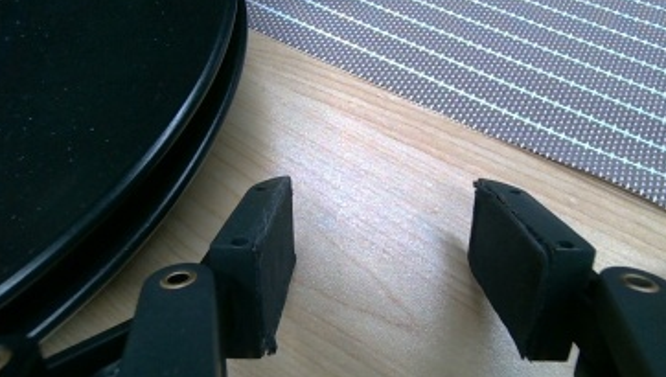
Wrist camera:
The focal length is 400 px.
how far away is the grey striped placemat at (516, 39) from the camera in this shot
Approximately 15.2 centimetres
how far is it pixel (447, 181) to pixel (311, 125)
Approximately 4.7 centimetres
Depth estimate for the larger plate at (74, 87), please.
Approximately 11.5 centimetres
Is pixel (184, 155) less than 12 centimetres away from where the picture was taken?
Yes
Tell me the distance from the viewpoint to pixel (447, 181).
Approximately 12.0 centimetres
